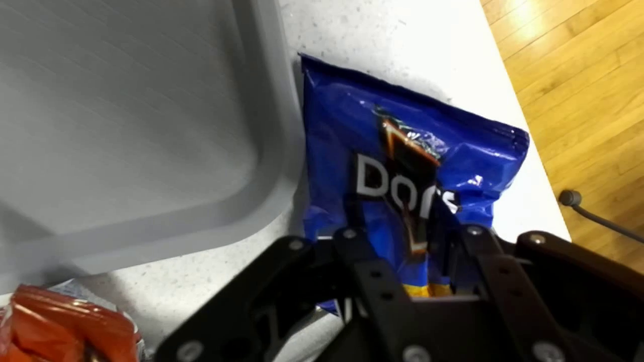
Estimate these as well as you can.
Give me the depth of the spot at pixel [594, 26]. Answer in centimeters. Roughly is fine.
I'd estimate 107 centimeters.
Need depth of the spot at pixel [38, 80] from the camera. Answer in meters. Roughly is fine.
It's 0.16 meters away.
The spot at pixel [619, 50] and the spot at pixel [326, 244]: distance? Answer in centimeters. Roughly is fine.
My estimate is 139 centimeters.
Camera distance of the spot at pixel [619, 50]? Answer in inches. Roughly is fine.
It's 44 inches away.
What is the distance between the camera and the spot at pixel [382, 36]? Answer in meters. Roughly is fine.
0.18 meters or so.
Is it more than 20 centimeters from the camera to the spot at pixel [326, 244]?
No
